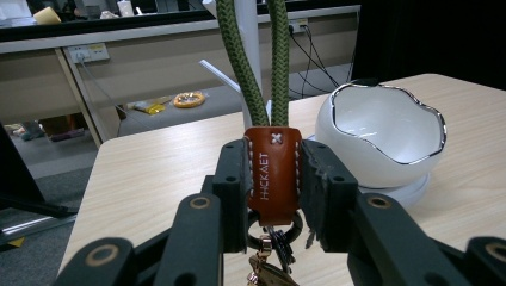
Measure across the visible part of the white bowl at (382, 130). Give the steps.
Real span ≈ 12.7 cm
Opposite edges: (339, 88), (425, 174)
Apparent span = √((425 - 339)² + (174 - 88)²) = 122 px
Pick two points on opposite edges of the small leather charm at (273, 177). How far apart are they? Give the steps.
Real span ≈ 3.5 cm
Opposite edges: (273, 126), (273, 224)
Apparent span = 224 - 126 = 98 px
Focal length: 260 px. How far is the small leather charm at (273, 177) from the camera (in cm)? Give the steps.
Distance from the camera = focal length · real span / apparent span = 260 · 3.5 / 98 = 9.3 cm
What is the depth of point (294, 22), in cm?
156.6
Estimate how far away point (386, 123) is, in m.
0.337
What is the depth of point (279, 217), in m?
0.091
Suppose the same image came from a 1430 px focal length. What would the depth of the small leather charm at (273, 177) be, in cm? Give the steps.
Distance from the camera = focal length · real span / apparent span = 1430 · 3.5 / 98 = 51.1 cm
